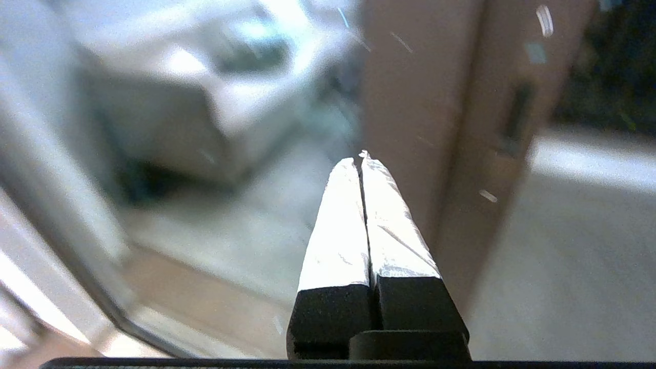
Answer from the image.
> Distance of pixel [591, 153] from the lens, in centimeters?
Estimated at 182 centimeters.
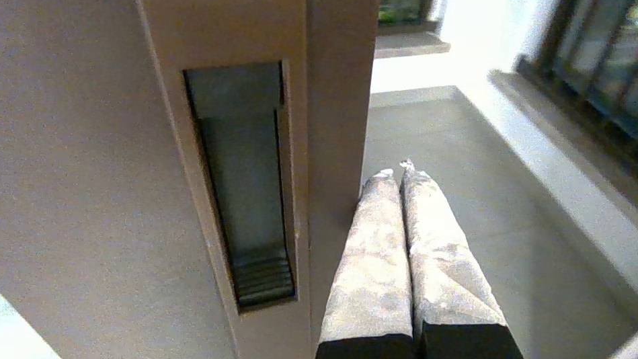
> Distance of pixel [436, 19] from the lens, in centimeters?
Estimated at 197 centimeters.
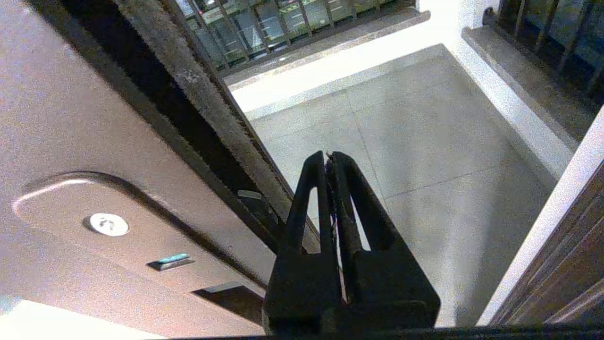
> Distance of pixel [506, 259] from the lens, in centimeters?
Estimated at 108 centimeters.
